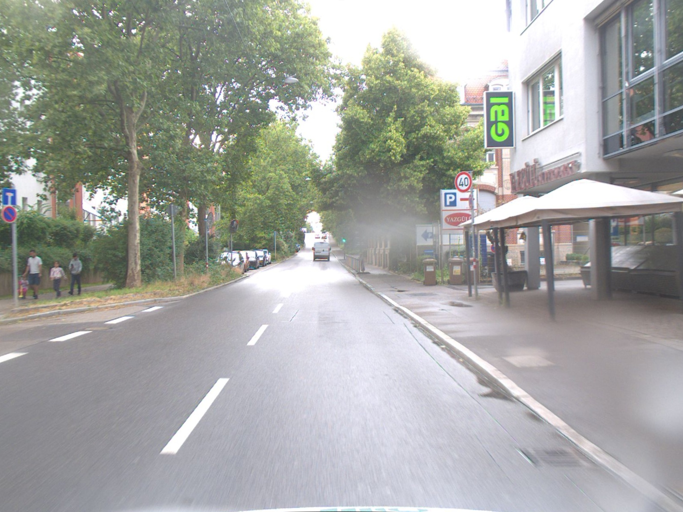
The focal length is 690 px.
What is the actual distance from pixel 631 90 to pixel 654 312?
4.83 metres

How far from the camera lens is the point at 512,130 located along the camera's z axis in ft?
74.4

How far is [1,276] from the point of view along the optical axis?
1033 inches

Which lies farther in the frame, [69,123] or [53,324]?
[69,123]

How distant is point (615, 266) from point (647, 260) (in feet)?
7.71

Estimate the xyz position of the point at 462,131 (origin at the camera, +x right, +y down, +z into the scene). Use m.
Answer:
(7.31, -7.20, 41.71)

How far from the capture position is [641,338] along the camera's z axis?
10349 millimetres

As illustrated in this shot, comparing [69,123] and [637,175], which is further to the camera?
[69,123]

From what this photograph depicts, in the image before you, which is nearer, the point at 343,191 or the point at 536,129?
the point at 536,129

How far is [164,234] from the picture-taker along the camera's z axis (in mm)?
25958

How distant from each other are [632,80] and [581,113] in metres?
2.02

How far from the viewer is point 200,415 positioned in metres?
6.37

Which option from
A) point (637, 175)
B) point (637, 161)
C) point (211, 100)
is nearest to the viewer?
point (637, 161)

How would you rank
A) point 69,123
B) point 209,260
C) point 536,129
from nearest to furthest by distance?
point 69,123 < point 536,129 < point 209,260

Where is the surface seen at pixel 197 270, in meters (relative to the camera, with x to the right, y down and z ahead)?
(-6.40, 0.63, 30.60)

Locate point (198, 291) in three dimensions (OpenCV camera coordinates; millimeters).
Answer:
(-5133, 1213, 24760)

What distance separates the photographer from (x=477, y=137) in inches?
1513

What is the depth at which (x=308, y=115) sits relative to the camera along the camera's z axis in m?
39.6

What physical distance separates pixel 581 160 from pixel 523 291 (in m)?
5.48

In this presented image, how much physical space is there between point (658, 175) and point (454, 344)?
10.6m

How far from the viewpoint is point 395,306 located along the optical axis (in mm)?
19271

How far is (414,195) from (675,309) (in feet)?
80.1

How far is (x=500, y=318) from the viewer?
14.1 meters
